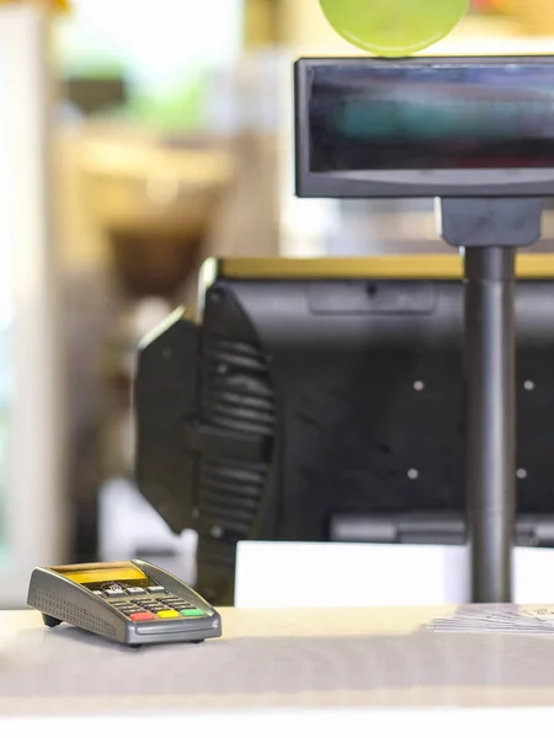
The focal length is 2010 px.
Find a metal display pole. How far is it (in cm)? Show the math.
Location: (491, 376)
Opposite edges: (491, 199), (491, 602)
Apparent size = 602 - 199 = 403 px
True size: about 33.6 cm
Distance from the camera = focal length * true size / apparent size = 2010 * 33.6 / 403 = 167.6 cm
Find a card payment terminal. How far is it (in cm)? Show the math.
Location: (123, 602)
Opposite edges: (30, 587), (219, 619)
Apparent size = sqrt((219 - 30)^2 + (619 - 587)^2) = 192 px
True size: about 14.6 cm
Distance from the camera = focal length * true size / apparent size = 2010 * 14.6 / 192 = 152.8 cm
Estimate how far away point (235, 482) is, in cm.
181.7
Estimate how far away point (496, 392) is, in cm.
167.5
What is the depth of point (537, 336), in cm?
179.8
